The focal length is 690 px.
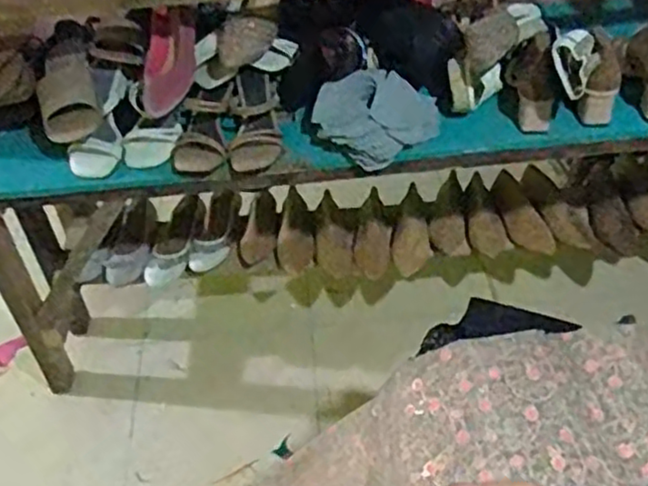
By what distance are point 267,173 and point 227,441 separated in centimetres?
64.8

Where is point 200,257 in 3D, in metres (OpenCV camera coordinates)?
(-0.262, 0.031, 1.472)

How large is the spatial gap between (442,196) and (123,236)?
71.4 cm

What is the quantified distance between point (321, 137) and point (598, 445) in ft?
1.974

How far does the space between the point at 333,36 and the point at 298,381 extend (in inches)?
30.26

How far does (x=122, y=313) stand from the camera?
5.681 ft

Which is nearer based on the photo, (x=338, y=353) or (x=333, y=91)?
(x=333, y=91)

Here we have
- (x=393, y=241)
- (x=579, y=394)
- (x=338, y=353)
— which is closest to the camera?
(x=579, y=394)

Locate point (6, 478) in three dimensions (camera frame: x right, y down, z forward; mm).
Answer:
(-658, 488, 1441)

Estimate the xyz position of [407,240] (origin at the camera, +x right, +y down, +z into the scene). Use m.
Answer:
(0.181, -0.006, 1.503)

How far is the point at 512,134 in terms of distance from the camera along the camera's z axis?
3.711 feet

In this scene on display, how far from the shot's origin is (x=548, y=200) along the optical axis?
1.527 meters

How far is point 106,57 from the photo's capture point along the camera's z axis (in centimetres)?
119.5

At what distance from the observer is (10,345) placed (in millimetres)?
1656

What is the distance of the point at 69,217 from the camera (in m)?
1.549

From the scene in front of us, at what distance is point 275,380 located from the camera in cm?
156.7

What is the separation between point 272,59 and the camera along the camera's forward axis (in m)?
1.180

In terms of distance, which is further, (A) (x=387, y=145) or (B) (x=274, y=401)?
(B) (x=274, y=401)

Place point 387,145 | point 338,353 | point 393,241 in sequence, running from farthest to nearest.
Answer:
point 338,353, point 393,241, point 387,145

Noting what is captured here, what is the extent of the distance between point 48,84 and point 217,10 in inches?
11.77

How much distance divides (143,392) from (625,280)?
1.183 metres

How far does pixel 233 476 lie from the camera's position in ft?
4.671
